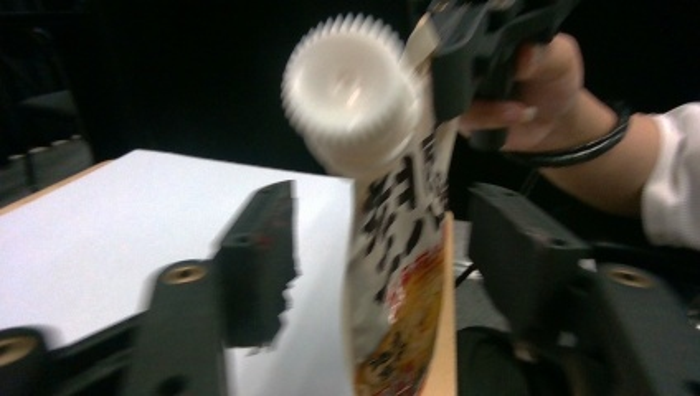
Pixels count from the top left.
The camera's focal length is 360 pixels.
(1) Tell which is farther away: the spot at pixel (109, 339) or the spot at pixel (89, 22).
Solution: spot at pixel (89, 22)
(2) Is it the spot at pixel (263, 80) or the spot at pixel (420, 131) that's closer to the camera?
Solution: spot at pixel (420, 131)
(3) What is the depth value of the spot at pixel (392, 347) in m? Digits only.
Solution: 0.119
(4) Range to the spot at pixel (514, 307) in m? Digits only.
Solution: 0.078
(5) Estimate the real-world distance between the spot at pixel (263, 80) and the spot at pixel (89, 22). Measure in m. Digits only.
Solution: 0.619
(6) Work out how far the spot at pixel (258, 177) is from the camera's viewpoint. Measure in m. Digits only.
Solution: 0.551
